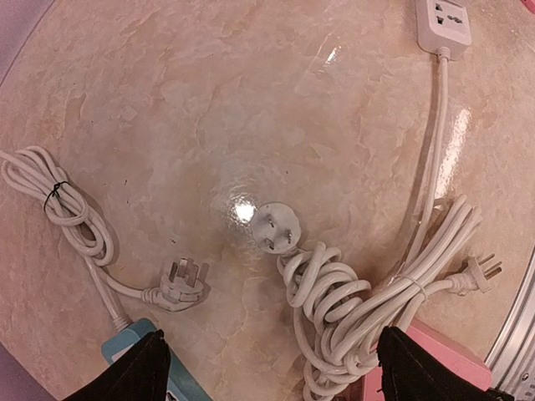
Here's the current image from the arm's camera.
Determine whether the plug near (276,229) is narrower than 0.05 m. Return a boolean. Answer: True
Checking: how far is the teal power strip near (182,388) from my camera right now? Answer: 0.212 m
